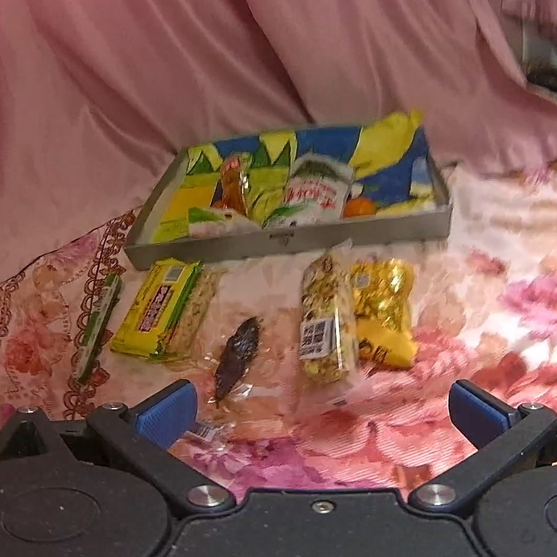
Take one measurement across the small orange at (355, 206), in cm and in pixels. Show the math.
Physical size ≈ 3.4 cm
Edge pixels: (343, 208), (376, 205)
Size in the image = √((376 - 343)² + (208 - 205)²) = 33 px
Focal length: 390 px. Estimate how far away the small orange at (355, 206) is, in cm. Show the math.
Depth = focal length × physical size / size in the image = 390 × 3.4 / 33 = 40.2 cm
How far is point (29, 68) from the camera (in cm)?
42.7
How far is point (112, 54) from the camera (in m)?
0.416
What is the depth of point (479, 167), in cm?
46.6
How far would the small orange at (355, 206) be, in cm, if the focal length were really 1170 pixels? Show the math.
Depth = focal length × physical size / size in the image = 1170 × 3.4 / 33 = 120.5 cm
